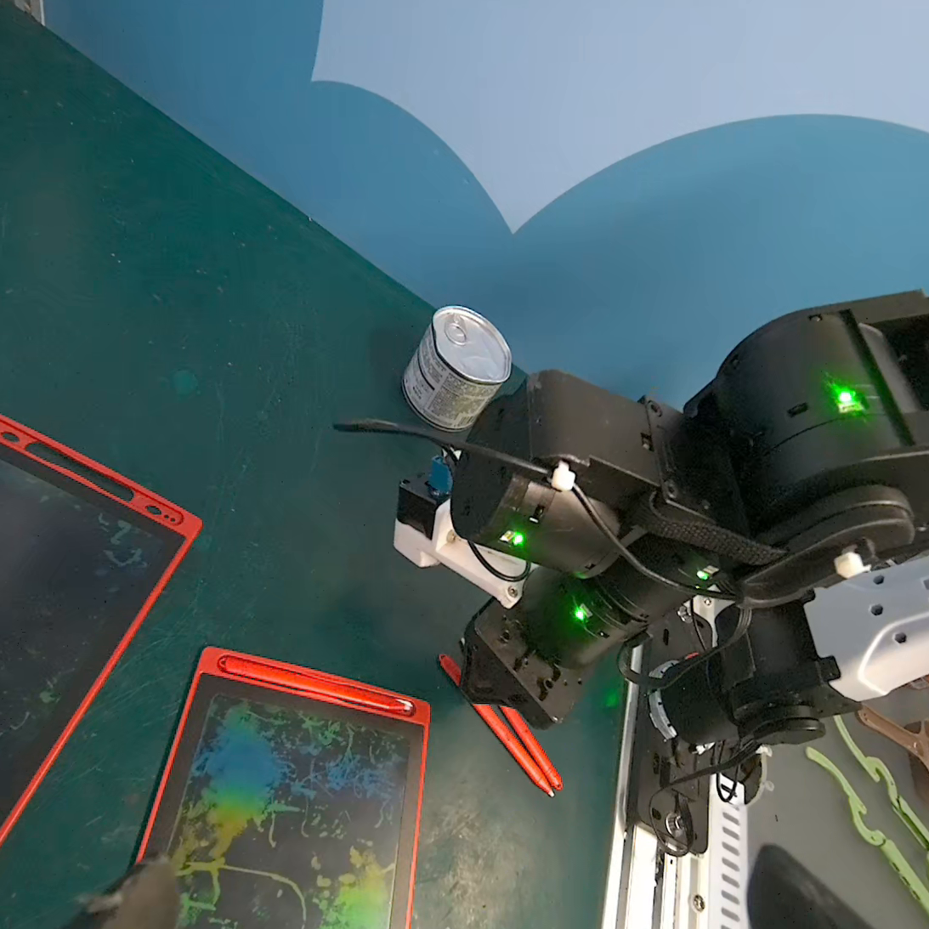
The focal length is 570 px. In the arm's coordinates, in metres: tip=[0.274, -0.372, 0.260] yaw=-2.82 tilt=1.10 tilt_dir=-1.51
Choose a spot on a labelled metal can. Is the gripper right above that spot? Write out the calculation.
Labelled metal can: pixel (460, 365)
Going straight down, the gripper lands at: (241, 898)
Offset right in the picture ≈ 0.086 m
Offset up in the picture ≈ 0.328 m
Picture right, in the arm's axes = (cos(yaw), sin(yaw)) = (cos(-2.82), sin(-2.82)) = (-0.949, -0.316)
Picture up, in the arm's axes = (-sin(yaw), cos(yaw)) = (0.316, -0.949)
Move = offset right · picture right + offset up · picture up = 0.086 · (-0.949, -0.316) + 0.328 · (0.316, -0.949) = (0.022, -0.338) m
Target = tip + move = (0.274, -0.372) + (0.022, -0.338) = (0.296, -0.710) m
Distance to move = √(0.022² + (-0.338)²) = 0.339 m
Lined up (within 0.02 m)? 0.339 ≥ 0.02, so no
